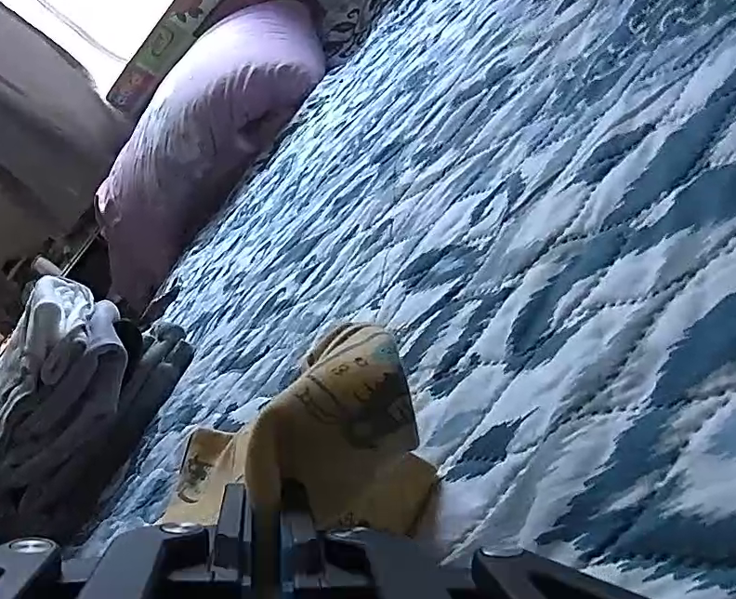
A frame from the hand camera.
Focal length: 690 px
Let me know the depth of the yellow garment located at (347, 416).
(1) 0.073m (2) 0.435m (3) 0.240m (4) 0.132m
4

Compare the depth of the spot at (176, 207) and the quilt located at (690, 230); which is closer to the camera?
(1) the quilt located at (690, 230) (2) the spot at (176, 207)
1

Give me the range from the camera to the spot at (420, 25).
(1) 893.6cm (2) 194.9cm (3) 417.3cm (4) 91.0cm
4

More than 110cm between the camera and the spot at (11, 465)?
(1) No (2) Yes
1

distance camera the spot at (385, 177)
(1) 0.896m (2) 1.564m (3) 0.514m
3

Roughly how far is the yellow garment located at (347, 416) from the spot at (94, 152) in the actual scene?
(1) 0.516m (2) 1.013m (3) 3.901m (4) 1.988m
4

